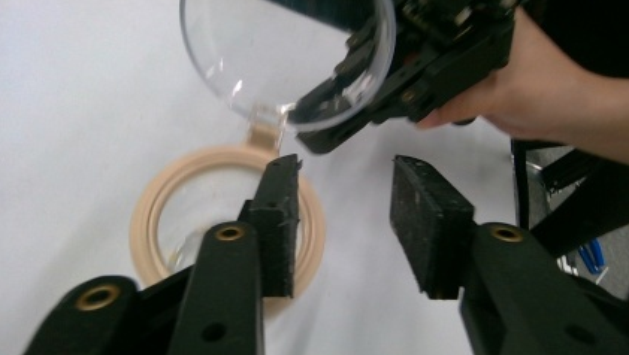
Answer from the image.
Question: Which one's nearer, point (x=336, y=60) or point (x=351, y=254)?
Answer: I'd say point (x=351, y=254).

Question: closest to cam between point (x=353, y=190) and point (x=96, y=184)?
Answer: The closer one is point (x=96, y=184).

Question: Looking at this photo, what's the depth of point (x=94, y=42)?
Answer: Around 274 millimeters.

